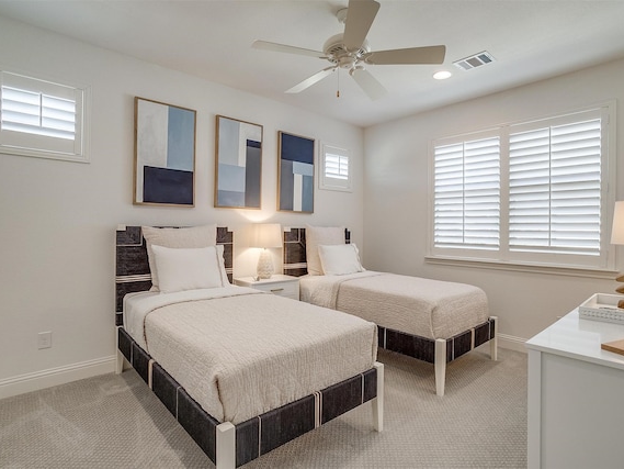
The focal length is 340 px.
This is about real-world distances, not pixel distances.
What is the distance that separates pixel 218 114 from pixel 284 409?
9.82 feet

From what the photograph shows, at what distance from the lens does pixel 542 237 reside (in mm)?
3289

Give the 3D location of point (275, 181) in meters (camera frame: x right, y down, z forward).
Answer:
(-0.42, -0.63, 4.14)

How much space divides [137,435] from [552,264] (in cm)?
366

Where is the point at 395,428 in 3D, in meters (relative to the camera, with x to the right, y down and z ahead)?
(0.53, 1.23, 2.16)

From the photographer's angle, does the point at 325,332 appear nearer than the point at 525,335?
Yes

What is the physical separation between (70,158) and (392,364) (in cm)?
326

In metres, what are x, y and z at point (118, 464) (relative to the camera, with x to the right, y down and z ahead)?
(-1.02, 1.21, 1.88)

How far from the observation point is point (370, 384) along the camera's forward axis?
2050 millimetres

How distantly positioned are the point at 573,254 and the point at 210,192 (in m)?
3.57

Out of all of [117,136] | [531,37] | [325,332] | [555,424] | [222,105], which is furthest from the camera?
[222,105]

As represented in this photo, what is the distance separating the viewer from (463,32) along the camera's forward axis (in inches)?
99.0

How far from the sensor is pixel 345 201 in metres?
4.92

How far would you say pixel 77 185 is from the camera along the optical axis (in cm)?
288

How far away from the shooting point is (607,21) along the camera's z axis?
233 centimetres

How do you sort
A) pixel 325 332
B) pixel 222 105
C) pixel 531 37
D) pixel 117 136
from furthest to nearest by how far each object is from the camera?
1. pixel 222 105
2. pixel 117 136
3. pixel 531 37
4. pixel 325 332

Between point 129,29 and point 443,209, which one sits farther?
point 443,209

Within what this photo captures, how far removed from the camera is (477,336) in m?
2.96

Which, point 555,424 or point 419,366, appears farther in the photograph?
point 419,366

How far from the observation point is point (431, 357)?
2.63 metres

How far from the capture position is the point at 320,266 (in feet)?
13.4

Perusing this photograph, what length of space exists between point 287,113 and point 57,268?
2.83 metres

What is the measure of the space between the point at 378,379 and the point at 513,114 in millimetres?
3065
